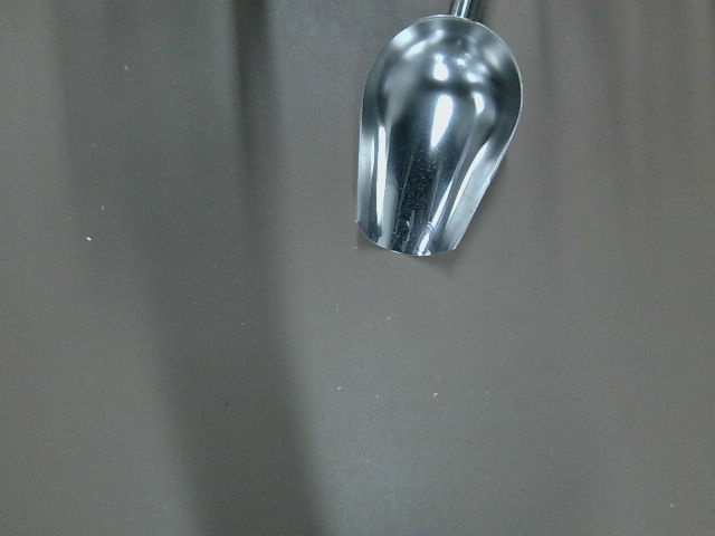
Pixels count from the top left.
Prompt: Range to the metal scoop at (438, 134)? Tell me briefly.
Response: It's roughly 32.2 cm from the lens.

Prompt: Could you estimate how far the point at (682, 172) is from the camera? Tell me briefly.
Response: The point at (682, 172) sits about 35.3 cm away.

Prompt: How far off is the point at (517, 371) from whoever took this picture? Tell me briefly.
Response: I'd estimate 36.0 cm.

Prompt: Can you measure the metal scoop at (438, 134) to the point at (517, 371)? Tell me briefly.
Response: Roughly 17.1 cm.

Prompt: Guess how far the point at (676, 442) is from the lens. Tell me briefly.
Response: It's 36.4 cm away.

